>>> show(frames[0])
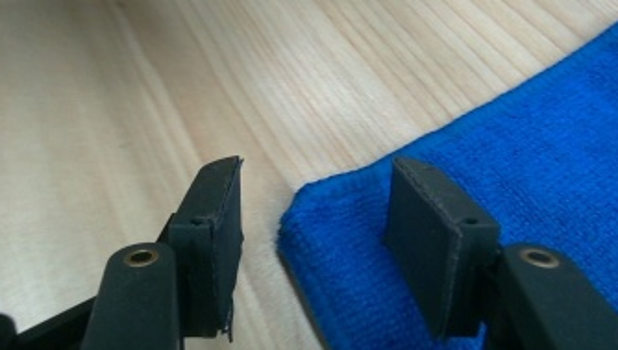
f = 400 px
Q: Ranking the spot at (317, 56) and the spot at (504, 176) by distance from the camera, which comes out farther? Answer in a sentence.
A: The spot at (317, 56) is further.
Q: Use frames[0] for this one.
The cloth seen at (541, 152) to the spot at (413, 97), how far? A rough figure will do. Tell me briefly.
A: Approximately 42 mm.
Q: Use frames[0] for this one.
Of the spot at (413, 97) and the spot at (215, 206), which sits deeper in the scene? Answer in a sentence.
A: The spot at (413, 97) is the farther one.
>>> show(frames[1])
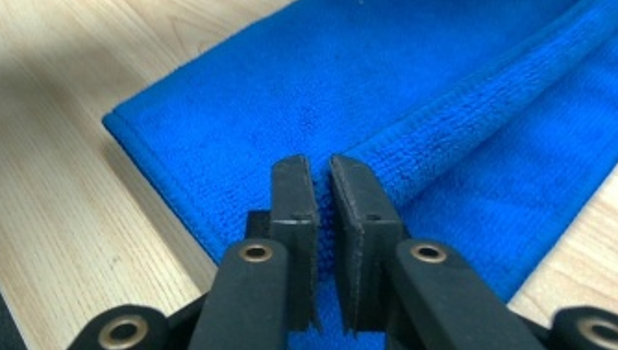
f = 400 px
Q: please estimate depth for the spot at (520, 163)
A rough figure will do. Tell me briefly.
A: Maybe 153 mm.
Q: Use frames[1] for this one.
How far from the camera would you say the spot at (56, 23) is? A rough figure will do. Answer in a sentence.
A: It's 216 mm away.
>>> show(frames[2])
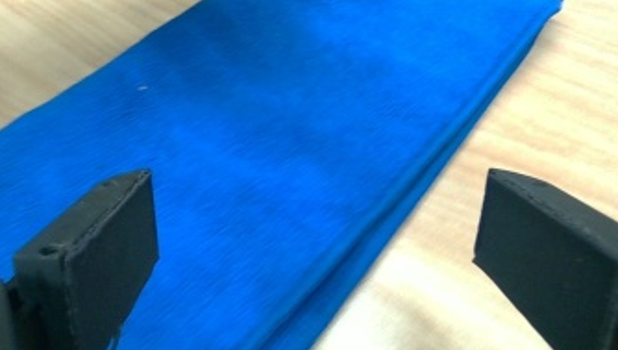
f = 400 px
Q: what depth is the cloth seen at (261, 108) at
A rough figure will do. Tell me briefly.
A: Close to 181 mm.
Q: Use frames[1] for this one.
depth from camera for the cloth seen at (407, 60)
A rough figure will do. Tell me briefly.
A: Somewhere near 190 mm.
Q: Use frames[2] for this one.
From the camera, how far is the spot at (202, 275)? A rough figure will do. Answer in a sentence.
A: It's roughly 140 mm from the lens.
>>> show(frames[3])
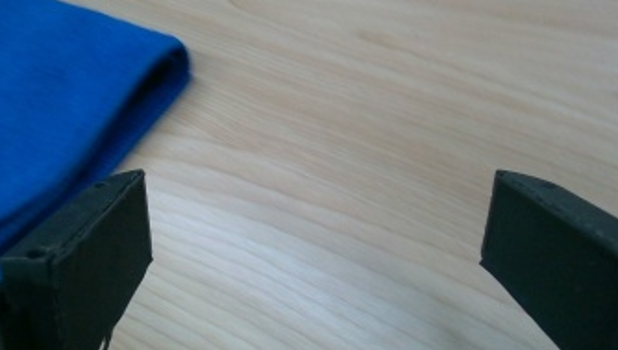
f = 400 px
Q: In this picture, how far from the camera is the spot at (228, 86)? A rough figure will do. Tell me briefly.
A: Looks like 204 mm.
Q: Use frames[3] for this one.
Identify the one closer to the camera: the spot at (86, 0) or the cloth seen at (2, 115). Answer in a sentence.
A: I'd say the cloth seen at (2, 115).
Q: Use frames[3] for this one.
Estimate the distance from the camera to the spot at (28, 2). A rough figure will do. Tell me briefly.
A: About 213 mm from the camera.
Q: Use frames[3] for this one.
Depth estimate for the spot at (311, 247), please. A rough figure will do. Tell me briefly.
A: Depth: 150 mm.
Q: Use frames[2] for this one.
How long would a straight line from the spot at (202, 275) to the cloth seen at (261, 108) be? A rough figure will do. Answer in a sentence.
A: The distance is about 79 mm.
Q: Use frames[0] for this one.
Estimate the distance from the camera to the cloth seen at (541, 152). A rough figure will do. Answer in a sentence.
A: It's 129 mm away.
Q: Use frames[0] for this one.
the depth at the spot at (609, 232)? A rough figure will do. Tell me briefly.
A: Around 118 mm.
